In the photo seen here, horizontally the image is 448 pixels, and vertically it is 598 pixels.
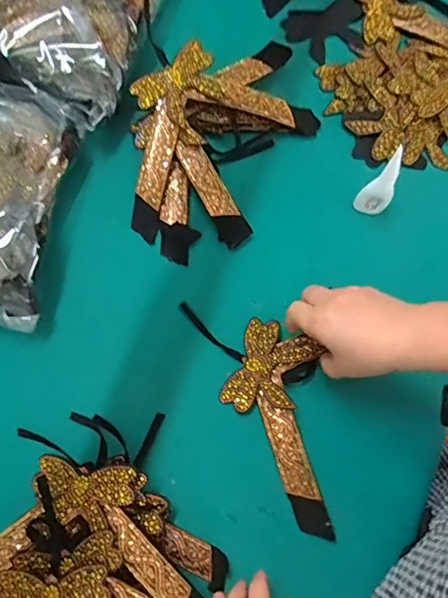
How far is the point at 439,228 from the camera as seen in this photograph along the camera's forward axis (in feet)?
1.907

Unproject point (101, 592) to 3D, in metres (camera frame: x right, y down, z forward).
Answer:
(-0.102, 0.245, 0.368)

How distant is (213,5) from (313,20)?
4.96 inches

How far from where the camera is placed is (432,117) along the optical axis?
586 millimetres

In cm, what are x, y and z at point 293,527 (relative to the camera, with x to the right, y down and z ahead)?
(6.5, 21.7, 44.2)

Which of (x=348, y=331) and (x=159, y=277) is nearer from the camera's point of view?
(x=348, y=331)

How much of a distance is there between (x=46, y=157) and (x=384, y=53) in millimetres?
406

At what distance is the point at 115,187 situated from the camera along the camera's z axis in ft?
1.794

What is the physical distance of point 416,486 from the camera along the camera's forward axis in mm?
458

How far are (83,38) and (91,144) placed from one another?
10.0 cm

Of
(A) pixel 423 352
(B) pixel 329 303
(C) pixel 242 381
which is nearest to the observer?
(A) pixel 423 352

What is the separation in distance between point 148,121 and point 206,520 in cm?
41.6

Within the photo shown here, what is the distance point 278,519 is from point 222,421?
106 mm

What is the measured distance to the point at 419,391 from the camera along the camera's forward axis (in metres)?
0.483

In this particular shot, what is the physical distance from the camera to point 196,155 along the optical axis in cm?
53.4

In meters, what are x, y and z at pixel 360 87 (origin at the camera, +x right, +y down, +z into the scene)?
(0.149, -0.232, 0.593)

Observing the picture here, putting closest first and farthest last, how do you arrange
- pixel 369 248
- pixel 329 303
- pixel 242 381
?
pixel 329 303
pixel 242 381
pixel 369 248

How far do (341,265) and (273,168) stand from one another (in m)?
0.139

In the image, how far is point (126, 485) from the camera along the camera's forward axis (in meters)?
0.398

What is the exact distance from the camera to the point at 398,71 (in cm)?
60.0

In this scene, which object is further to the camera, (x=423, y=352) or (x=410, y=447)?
(x=410, y=447)

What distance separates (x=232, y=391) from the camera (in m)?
0.482
